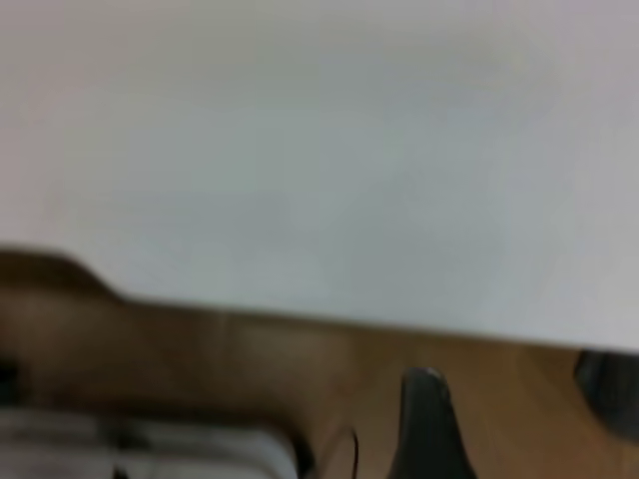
Need depth of point (270, 48) from the camera. Give it in meters. Round it. Format: JSON
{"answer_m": 0.42}
What's the camera depth reading for point (58, 188) (meters)? Round it. Format: JSON
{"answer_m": 0.41}
How far does the camera sit from point (340, 40) (meters)? Round it. Format: JSON
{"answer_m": 0.42}
